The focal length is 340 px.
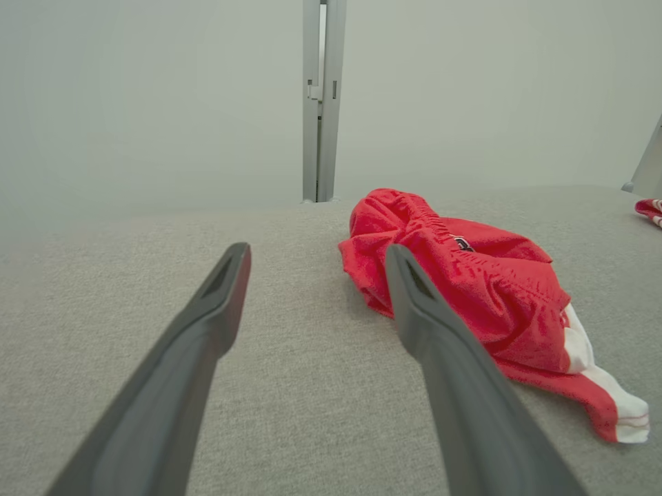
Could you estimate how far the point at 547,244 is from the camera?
0.395 meters

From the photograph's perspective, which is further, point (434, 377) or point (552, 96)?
point (552, 96)

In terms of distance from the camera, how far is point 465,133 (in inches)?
32.47

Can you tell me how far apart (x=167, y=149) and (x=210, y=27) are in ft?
0.806

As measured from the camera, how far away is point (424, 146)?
813mm

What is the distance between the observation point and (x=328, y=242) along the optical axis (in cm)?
37.3

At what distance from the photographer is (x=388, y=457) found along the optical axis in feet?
0.635

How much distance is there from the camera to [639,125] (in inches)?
37.83

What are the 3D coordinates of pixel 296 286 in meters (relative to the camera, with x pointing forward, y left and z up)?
(0.304, 0.031, -0.034)

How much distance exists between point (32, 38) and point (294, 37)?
0.459m

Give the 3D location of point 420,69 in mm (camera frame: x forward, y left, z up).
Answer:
(715, -193, 384)

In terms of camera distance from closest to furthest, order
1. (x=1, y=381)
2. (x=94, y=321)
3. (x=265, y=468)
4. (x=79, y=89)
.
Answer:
(x=265, y=468)
(x=1, y=381)
(x=94, y=321)
(x=79, y=89)

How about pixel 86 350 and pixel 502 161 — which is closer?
pixel 86 350

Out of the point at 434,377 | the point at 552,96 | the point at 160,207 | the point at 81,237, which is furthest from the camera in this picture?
the point at 552,96

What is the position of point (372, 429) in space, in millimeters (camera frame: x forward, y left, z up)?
(205, -24, -109)

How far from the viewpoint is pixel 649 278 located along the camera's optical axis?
35.2 centimetres

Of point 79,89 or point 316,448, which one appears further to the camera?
point 79,89

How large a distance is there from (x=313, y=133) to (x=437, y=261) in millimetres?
563

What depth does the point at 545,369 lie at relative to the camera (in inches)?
8.89

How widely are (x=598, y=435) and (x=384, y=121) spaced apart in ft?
2.219

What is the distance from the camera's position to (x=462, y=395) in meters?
0.066

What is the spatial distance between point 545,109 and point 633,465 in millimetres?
879

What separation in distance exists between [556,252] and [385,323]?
0.237 meters
